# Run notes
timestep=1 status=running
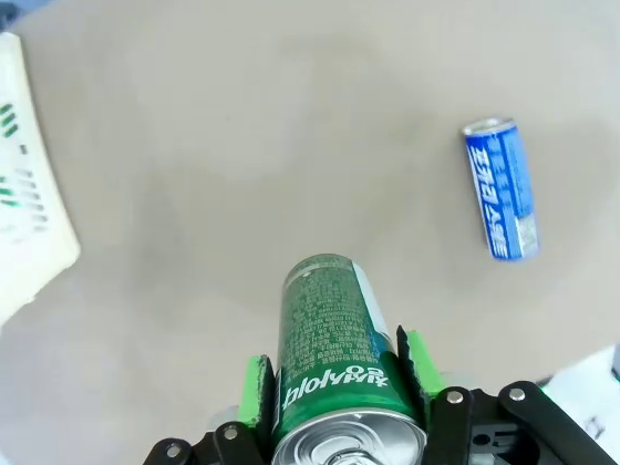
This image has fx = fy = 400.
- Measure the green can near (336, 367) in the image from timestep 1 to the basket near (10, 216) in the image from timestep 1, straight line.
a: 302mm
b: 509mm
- a
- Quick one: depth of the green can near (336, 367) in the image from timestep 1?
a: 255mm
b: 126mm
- b
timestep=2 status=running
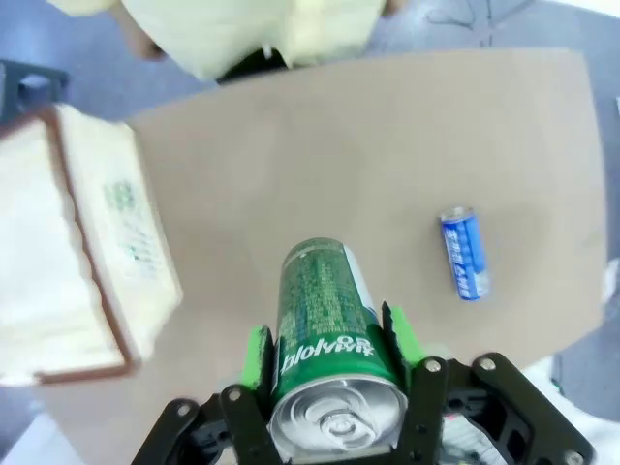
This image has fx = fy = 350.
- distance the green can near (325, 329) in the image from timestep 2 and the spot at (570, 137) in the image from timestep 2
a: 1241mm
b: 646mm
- b
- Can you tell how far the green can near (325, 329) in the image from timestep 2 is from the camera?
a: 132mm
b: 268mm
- a
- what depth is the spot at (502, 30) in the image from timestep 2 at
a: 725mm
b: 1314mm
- b
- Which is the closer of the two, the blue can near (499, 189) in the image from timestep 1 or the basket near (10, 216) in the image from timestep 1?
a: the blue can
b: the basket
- b
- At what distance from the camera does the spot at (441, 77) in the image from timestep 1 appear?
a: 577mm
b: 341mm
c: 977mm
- b
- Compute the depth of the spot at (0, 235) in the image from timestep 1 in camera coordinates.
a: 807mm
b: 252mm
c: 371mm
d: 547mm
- b
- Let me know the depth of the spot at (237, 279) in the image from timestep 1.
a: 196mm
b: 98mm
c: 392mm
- c
